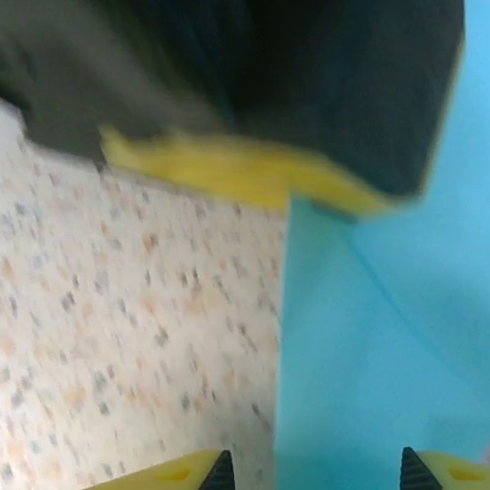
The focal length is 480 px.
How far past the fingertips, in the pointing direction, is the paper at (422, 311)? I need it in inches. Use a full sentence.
The approach depth from the fingertips to the paper at (422, 311) is about 2.1 in.
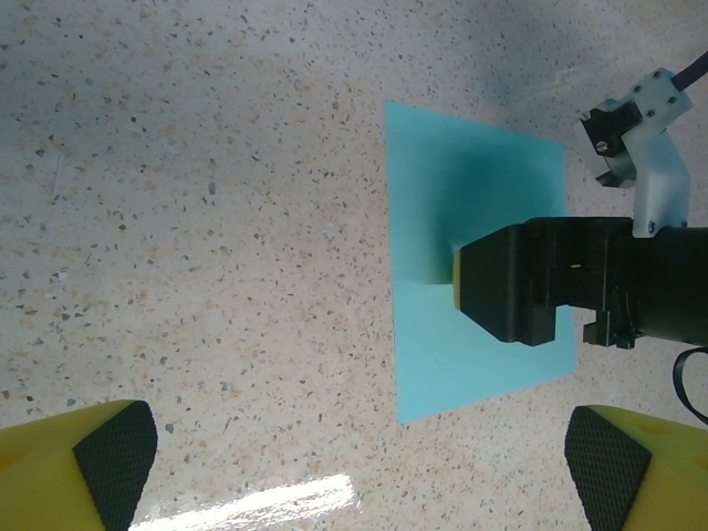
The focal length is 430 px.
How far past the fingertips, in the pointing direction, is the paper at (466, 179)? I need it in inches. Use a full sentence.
The approach depth from the fingertips to the paper at (466, 179) is about 8.6 in.
